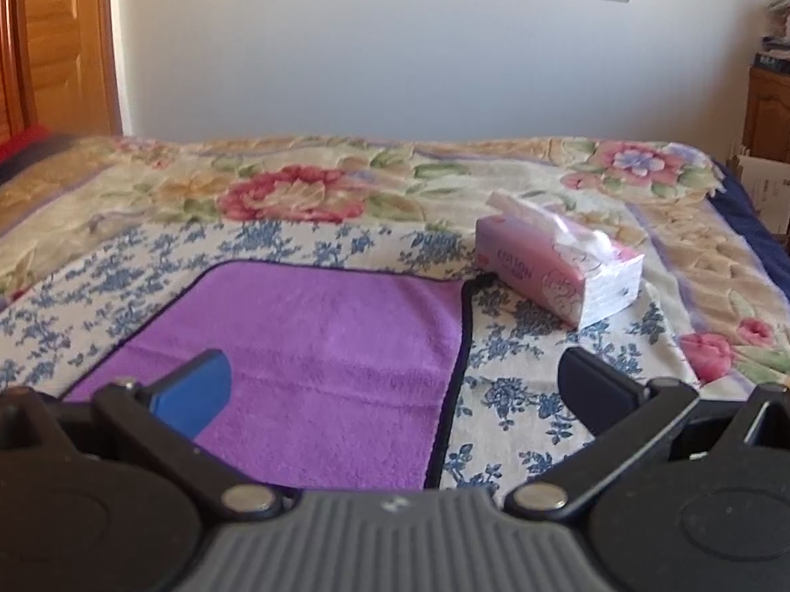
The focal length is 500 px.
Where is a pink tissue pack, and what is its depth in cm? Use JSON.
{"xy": [560, 263], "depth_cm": 41.9}
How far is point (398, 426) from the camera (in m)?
0.313
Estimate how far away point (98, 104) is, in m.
1.749
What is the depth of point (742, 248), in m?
0.584
